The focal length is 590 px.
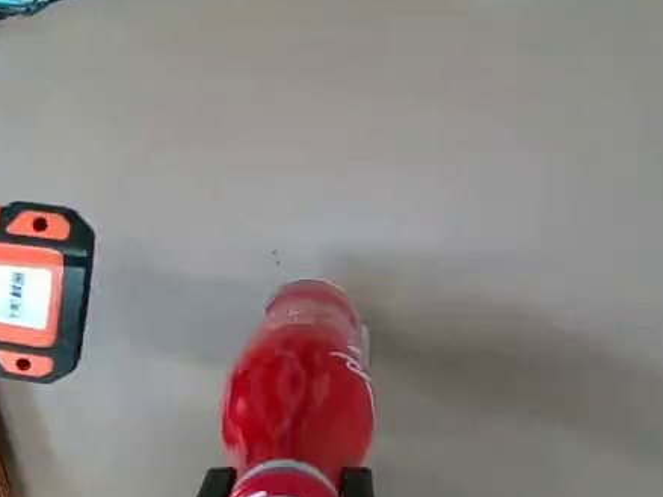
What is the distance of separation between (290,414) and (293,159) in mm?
369

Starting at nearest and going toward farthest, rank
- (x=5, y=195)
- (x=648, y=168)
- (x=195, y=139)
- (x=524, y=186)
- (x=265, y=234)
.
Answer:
(x=648, y=168), (x=524, y=186), (x=265, y=234), (x=195, y=139), (x=5, y=195)

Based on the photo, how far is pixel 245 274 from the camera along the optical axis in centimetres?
51.8

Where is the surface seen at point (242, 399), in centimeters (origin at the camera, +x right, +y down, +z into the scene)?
(-2.7, 4.6, 17.3)

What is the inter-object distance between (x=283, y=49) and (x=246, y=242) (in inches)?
6.84

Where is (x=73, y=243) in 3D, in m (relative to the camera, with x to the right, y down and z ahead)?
(-0.083, -0.001, 0.186)

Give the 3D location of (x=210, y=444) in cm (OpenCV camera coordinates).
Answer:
(-10.7, 17.4, 50.5)

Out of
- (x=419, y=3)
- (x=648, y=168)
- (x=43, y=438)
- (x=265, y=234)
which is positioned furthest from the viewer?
(x=43, y=438)

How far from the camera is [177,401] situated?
1.742 feet

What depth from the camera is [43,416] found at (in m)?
0.657

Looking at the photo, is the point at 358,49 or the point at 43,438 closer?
the point at 358,49

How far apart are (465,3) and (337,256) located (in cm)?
21.0

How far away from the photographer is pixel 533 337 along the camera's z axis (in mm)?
389

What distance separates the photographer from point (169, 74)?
0.601 m

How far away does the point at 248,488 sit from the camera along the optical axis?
0.124 metres

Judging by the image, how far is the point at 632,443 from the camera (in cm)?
35.0

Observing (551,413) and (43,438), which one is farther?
(43,438)

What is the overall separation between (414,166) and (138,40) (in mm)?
364

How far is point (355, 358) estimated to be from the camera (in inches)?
7.63

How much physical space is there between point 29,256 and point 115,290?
44.1cm

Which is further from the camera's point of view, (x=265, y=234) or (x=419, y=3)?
(x=265, y=234)

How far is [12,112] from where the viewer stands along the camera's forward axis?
0.756m

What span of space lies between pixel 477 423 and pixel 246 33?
397 millimetres
